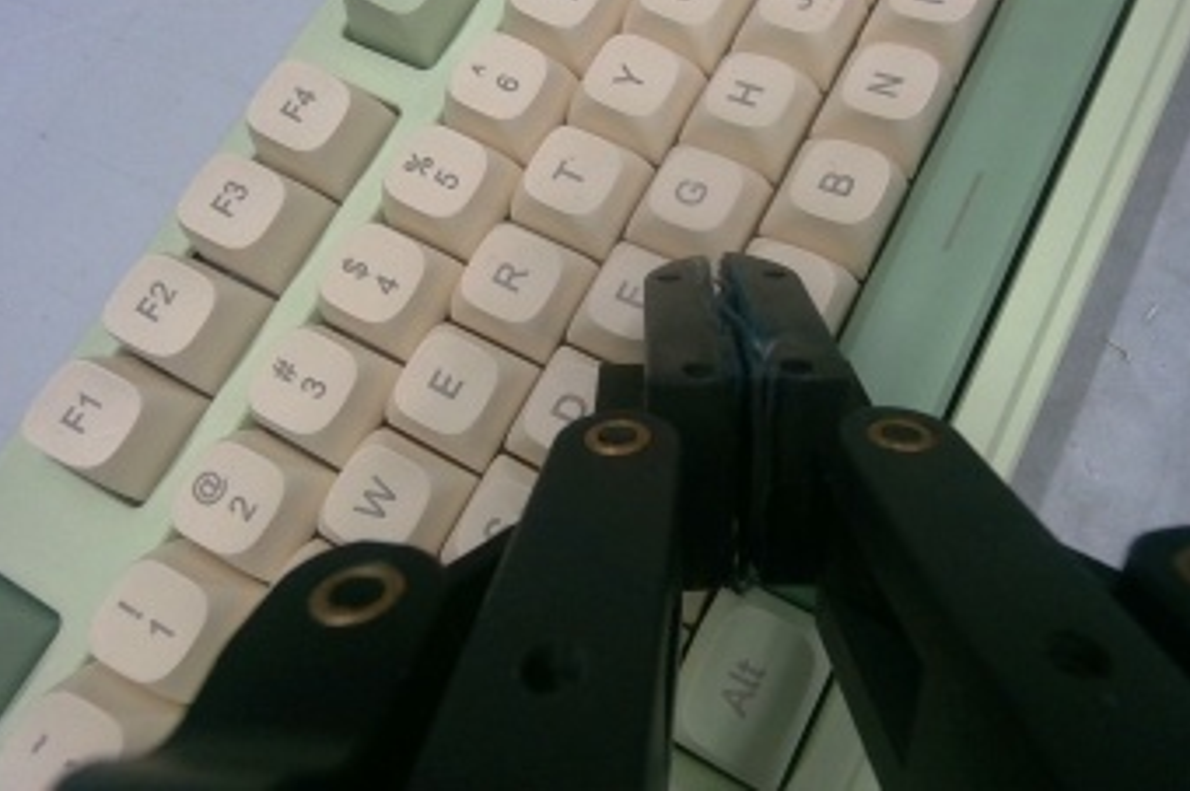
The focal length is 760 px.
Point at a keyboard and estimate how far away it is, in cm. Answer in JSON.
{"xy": [537, 120], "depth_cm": 12.2}
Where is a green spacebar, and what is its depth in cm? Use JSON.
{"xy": [925, 306], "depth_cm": 10.6}
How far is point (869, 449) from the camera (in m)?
0.074
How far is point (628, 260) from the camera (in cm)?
11.3
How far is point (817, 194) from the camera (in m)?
0.112
